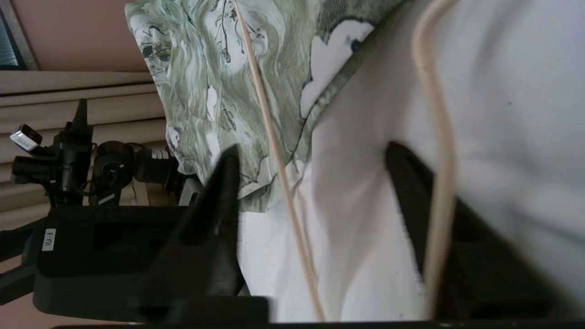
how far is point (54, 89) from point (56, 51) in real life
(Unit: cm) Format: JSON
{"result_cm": 14.7}
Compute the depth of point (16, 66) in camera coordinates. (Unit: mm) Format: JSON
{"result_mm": 1036}
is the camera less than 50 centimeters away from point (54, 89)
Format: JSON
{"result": false}
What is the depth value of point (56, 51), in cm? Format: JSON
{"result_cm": 106.0}
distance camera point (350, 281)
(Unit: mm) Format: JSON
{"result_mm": 120}
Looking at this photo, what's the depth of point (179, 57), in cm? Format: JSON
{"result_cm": 38.0}
